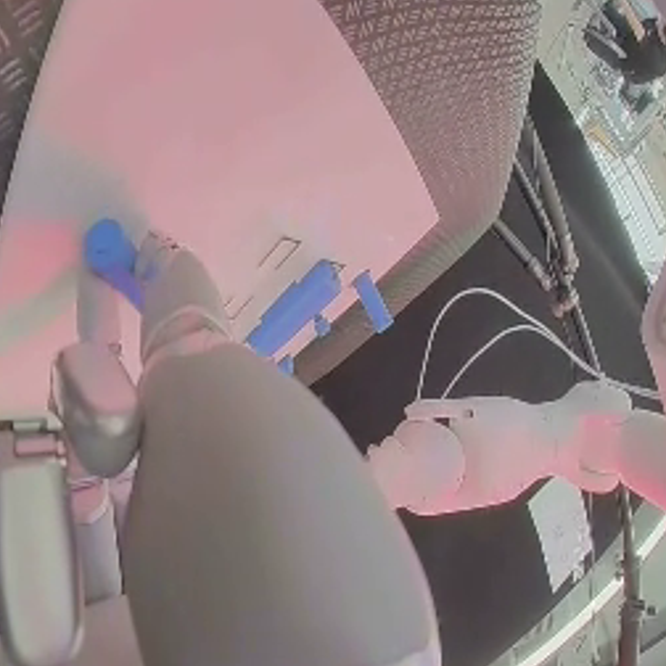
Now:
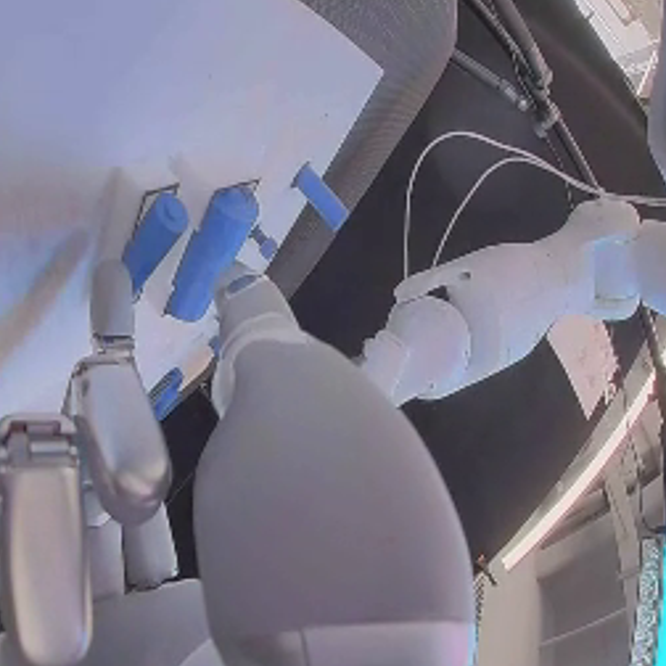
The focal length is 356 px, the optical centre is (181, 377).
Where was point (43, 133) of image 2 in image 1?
[251, 156]
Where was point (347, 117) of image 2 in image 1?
[404, 244]
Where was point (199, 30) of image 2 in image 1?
[350, 139]
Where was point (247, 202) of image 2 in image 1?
[333, 279]
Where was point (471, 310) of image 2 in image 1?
[469, 443]
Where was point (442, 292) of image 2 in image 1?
[447, 421]
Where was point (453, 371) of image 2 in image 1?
[445, 492]
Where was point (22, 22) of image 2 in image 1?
[280, 81]
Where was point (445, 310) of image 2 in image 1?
[446, 436]
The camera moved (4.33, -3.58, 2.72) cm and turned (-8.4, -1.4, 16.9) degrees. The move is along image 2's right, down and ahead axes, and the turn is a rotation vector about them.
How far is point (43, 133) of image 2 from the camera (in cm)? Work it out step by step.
Same point in image 1: (251, 156)
Lens distortion: too large to triangulate
Depth: about 8.3 cm
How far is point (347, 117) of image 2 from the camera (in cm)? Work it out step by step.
Same point in image 1: (404, 244)
Lens distortion: too large to triangulate
Depth: about 25.2 cm
